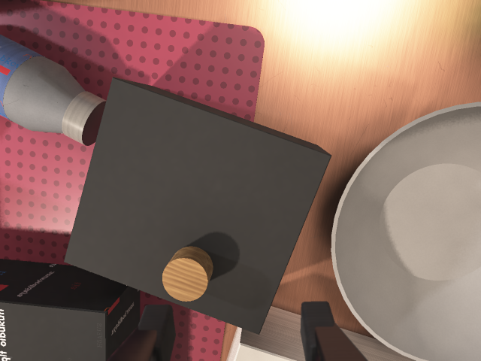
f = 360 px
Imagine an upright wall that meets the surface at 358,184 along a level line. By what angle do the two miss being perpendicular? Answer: 53 degrees
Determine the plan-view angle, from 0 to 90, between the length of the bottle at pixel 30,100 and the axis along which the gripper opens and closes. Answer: 28 degrees
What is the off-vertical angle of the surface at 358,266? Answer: 43 degrees
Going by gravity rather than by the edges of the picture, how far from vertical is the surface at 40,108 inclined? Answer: 67 degrees
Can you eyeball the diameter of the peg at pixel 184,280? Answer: 2.3 centimeters
